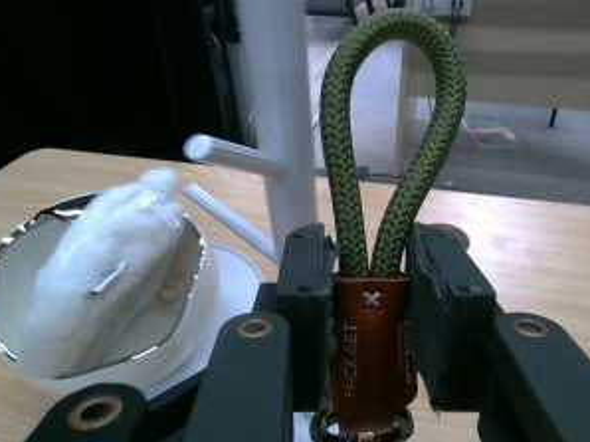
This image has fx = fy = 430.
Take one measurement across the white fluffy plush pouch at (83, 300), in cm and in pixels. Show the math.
Physical size ≈ 13.1 cm
Opposite edges: (32, 375), (173, 173)
Size in pixels = sqrt((173 - 32)^2 + (375 - 173)^2) = 246 px
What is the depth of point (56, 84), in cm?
121.9
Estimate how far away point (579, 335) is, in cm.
32.1
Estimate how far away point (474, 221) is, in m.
0.430
